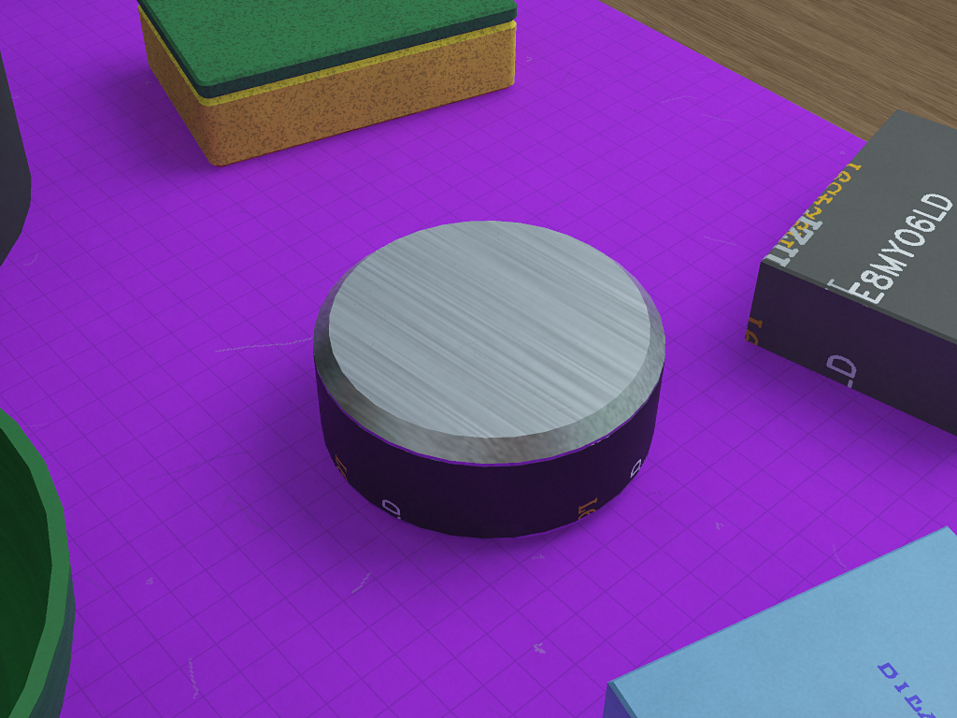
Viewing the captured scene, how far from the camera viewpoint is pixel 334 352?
0.30 meters

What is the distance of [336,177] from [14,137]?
97 mm

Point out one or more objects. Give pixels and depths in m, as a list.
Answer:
- can (488,379): 0.297 m

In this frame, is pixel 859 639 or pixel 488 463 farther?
pixel 488 463

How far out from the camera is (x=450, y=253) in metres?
0.33

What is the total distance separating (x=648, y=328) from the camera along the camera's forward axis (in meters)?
0.31

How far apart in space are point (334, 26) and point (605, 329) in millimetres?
164

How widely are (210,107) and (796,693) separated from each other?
0.25m

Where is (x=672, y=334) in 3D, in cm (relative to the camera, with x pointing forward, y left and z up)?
(36.0, -5.4, 0.7)

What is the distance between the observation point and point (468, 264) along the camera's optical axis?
0.33 meters

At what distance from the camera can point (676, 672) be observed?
0.25 metres

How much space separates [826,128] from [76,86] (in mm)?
256

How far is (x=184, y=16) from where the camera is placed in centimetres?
42.0

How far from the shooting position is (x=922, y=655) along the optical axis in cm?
25.5

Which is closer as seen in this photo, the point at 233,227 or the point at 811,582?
the point at 811,582

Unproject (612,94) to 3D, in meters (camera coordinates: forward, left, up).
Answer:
(0.447, -0.046, 0.091)

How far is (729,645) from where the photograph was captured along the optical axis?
0.26 m

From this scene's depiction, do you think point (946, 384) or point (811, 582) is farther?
point (946, 384)
